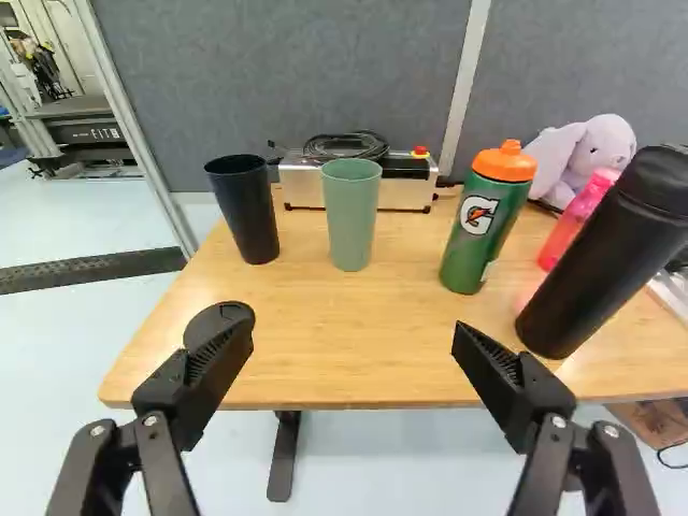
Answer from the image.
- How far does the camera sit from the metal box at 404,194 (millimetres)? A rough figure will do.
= 583
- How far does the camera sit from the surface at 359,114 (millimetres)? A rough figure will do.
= 670
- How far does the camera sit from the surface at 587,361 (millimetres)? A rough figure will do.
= 324
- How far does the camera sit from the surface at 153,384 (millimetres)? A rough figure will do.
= 108
